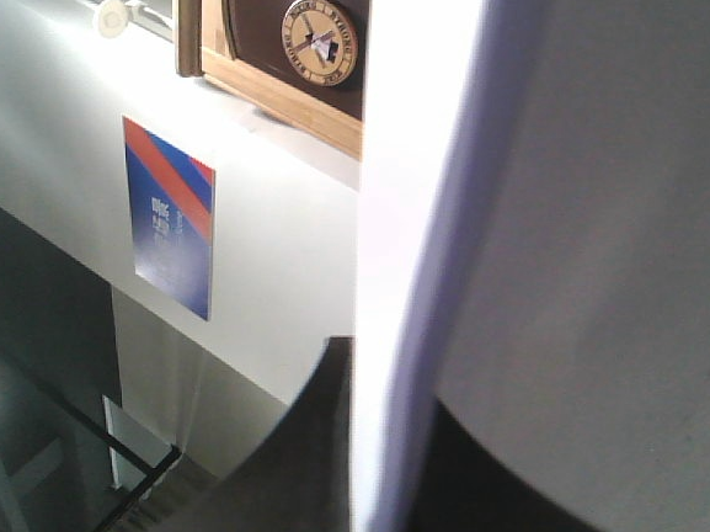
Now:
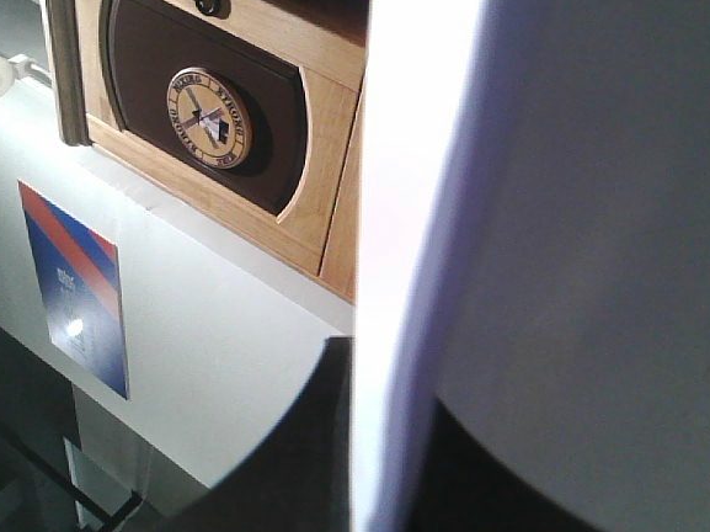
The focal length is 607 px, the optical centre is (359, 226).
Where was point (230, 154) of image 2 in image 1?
[337, 72]
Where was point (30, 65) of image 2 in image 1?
[143, 8]
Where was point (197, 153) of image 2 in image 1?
[305, 73]
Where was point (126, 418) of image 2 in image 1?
[201, 338]
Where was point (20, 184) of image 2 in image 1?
[124, 119]
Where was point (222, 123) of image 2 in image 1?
[332, 44]
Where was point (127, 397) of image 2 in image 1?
[207, 318]
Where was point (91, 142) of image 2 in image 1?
[202, 72]
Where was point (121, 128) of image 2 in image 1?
[233, 57]
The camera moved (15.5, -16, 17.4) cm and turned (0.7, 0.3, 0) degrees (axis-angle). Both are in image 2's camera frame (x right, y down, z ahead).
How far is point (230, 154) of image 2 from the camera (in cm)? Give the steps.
Match in image 1: (337, 72)
Lens distortion: small
Corrected for the turn = (337, 72) rotated by (-0.7, -0.3, 0) degrees = (334, 80)
Parallax in x = 334 − 230 = 104 px
Pixels from centre = 334 − 359 = -25 px
Depth = (focal length × move right − pixels from centre × move ahead) / parallax = (607 × 15.5 − (-25) × 17.4) / 104 = (9408.5 − (-435)) / 104 = 9843.5 / 104 = 94.6 cm
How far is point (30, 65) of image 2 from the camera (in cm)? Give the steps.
Match in image 1: (143, 8)
Lens distortion: small
Corrected for the turn = (143, 8) rotated by (-0.7, -0.3, 0) degrees = (140, 16)
Parallax in x = 140 − 30 = 110 px
Pixels from centre = 140 − 359 = -219 px
Depth = (focal length × move right − pixels from centre × move ahead) / parallax = (607 × 15.5 − (-219) × 17.4) / 110 = (9408.5 − (-3810.6)) / 110 = 13219.1 / 110 = 120.2 cm
